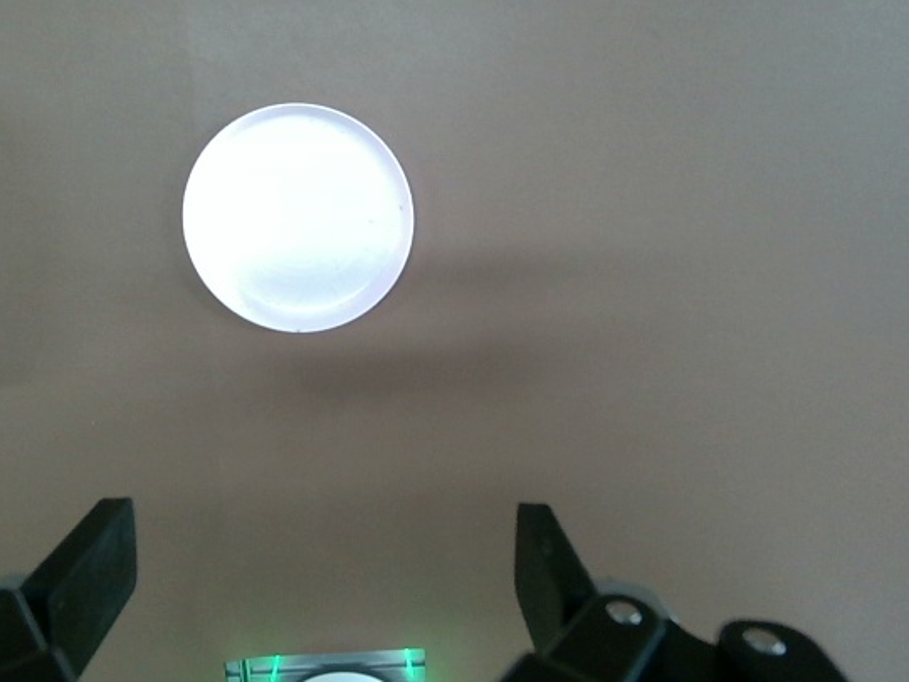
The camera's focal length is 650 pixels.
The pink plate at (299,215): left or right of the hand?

left

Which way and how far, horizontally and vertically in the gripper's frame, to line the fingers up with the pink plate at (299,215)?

48 mm to the left and 70 mm up

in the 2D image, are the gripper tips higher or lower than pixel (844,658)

higher

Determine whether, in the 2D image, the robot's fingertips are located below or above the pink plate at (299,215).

below

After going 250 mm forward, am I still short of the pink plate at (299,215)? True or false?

true

